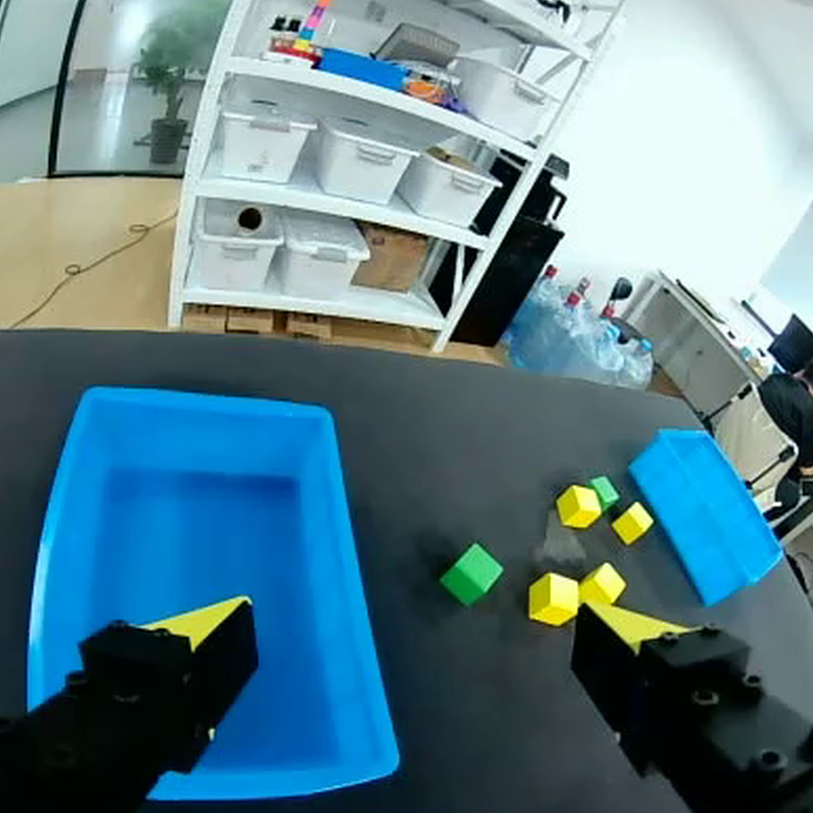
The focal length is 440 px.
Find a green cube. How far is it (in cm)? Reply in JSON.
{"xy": [473, 572], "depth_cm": 30.5}
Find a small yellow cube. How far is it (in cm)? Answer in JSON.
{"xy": [633, 524], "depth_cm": 42.8}
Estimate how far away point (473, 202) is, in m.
1.403
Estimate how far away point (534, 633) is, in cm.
32.2
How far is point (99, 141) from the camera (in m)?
1.707
